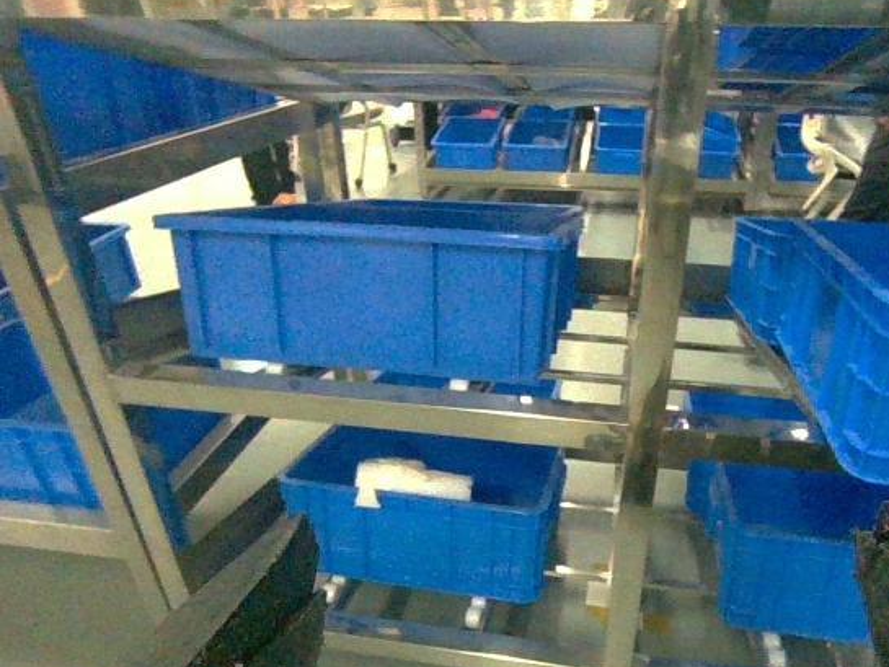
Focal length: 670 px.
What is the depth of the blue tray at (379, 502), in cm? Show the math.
Physical size ≈ 41.9 cm
Edge pixels: (281, 487), (550, 528)
Size in the image = √((550 − 281)² + (528 − 487)²) = 272 px
Distance from the camera = focal length × physical size / size in the image = 670 × 41.9 / 272 = 103.2 cm
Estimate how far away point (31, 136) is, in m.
0.676
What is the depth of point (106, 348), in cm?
78.6
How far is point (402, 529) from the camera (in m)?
1.006
